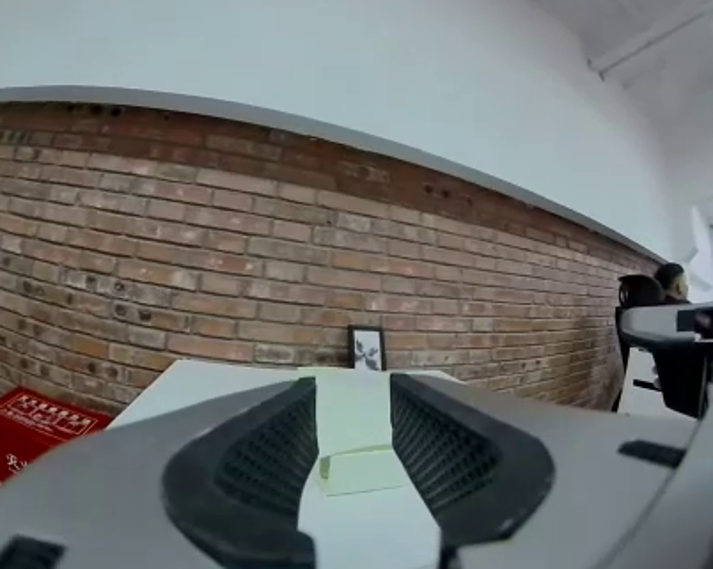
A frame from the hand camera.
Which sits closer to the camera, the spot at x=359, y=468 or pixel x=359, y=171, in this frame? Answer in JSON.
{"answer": "spot at x=359, y=468"}
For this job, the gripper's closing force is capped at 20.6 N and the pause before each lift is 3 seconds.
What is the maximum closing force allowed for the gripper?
20.6 N
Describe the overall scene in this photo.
The view looks across a white surface toward a long brick wall with a white wall section above it. A small black-framed picture stands by the bricks, and something red with pale markings is at the lower left. A dark-haired person is partly visible at the far right.
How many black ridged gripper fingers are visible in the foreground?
There are two black ridged gripper fingers.
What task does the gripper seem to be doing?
Possibly handling the pale green paper-like item
